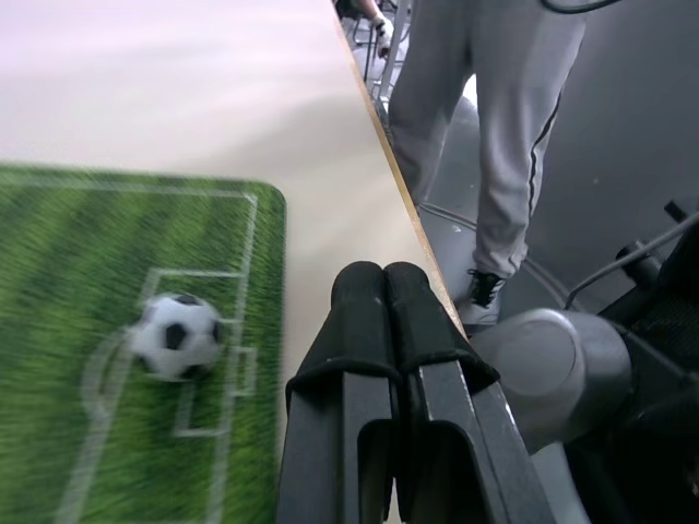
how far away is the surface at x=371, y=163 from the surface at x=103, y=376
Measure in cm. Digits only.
15.4
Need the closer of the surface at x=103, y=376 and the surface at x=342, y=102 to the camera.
surface at x=103, y=376
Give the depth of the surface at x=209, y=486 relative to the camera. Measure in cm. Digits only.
9.8
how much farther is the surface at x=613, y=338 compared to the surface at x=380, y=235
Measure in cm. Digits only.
12.6
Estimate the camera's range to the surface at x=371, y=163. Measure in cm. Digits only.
22.0
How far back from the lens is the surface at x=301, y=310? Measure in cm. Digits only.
14.0
